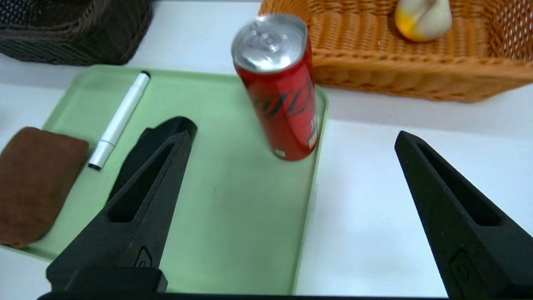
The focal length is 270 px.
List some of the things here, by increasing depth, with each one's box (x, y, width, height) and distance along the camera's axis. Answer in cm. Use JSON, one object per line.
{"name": "red soda can", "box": [232, 14, 86, 147], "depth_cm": 17.8}
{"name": "green tray", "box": [22, 65, 299, 230], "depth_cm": 28.4}
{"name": "brown cloth", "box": [0, 128, 89, 120], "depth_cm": 29.8}
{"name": "white yellow toy vegetable", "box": [395, 0, 57, 42], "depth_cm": 31.0}
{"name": "orange wicker basket", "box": [259, 0, 274, 102], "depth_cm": 31.6}
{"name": "dark brown wicker basket", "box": [0, 0, 152, 65], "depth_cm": 32.0}
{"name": "white marker", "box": [89, 71, 61, 100], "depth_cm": 34.4}

